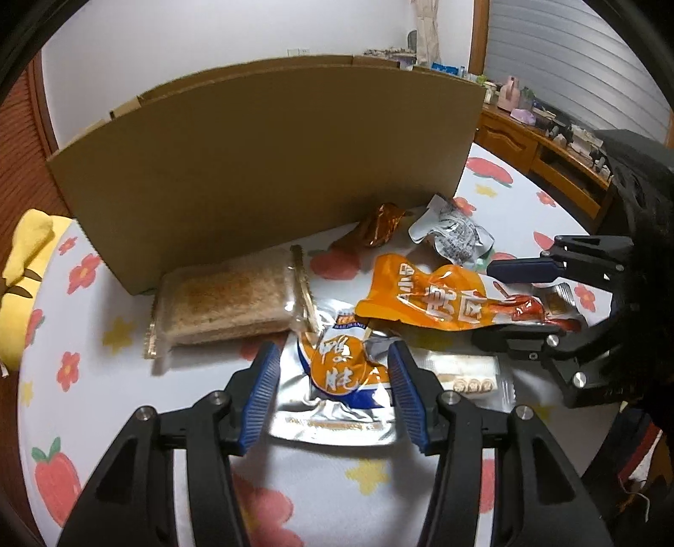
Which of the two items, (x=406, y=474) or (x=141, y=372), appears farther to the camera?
(x=141, y=372)

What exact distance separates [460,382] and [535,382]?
67mm

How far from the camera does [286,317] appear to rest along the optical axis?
13.1cm

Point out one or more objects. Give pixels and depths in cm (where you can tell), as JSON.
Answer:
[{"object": "small amber wrapper", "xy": [375, 226], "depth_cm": 17.8}, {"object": "yellow cushion", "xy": [23, 270]}, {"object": "silver-and-orange duck snack pouch", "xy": [337, 393], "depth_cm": 11.2}, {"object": "silver pouch", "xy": [454, 232], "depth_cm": 18.0}, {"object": "cardboard box", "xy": [269, 160], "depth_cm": 13.5}]

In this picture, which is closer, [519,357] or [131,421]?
[131,421]

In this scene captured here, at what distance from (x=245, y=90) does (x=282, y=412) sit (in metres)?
0.158

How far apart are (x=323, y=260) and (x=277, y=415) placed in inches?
4.21

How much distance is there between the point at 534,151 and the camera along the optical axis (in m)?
0.873

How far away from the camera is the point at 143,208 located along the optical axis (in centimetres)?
11.6

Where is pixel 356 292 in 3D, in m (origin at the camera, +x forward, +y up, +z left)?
(0.164, -0.012, -0.012)

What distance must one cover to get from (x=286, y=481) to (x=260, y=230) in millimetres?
152

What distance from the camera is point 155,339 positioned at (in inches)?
4.64

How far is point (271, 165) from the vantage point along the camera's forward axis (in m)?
0.138

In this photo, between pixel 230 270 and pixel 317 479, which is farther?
pixel 230 270

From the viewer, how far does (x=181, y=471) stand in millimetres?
86

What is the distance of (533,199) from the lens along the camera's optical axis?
266 millimetres

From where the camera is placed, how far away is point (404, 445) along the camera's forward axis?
0.104 m

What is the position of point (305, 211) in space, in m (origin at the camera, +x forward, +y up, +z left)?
(0.176, 0.043, 0.022)
